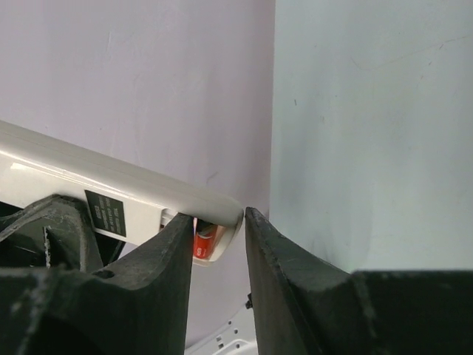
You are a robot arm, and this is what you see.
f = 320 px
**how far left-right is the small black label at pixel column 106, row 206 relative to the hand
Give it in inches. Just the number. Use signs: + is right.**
-2.0

